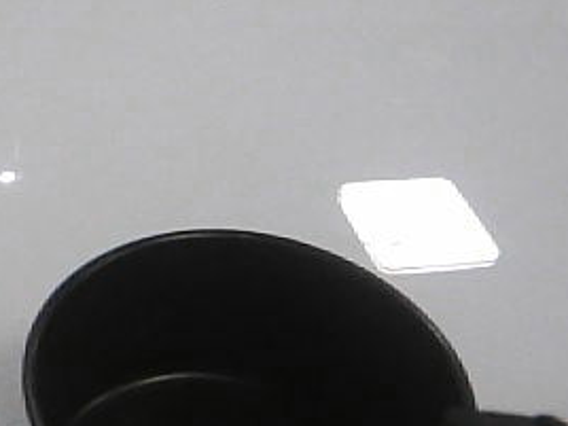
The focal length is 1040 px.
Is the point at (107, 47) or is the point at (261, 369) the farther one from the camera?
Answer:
the point at (107, 47)
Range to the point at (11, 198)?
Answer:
581mm
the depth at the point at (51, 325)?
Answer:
402mm
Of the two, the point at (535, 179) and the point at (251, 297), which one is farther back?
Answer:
the point at (535, 179)
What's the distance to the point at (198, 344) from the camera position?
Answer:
478mm
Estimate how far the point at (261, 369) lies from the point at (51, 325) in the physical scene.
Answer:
116mm
